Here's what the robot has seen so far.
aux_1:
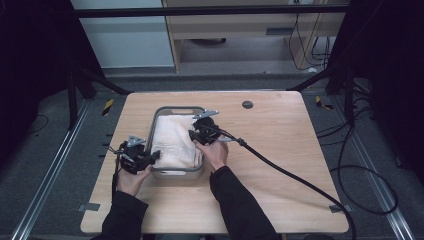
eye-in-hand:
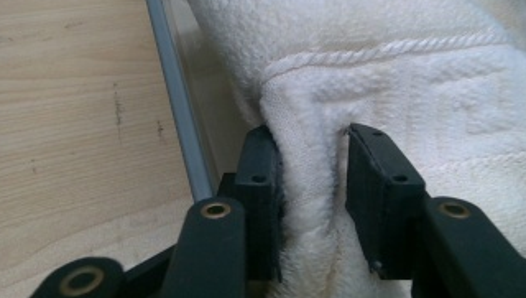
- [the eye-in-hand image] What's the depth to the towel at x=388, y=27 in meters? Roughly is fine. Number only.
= 0.11
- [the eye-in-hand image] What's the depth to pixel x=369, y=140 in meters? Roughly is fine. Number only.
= 0.09
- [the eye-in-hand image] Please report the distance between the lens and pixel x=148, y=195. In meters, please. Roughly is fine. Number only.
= 0.18
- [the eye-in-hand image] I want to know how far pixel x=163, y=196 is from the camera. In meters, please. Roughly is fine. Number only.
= 0.18
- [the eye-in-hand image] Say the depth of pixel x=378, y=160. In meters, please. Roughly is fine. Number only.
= 0.08
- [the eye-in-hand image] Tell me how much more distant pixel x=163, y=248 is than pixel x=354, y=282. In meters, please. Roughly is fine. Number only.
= 0.08
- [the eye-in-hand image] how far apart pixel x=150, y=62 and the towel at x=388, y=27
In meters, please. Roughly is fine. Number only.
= 0.16
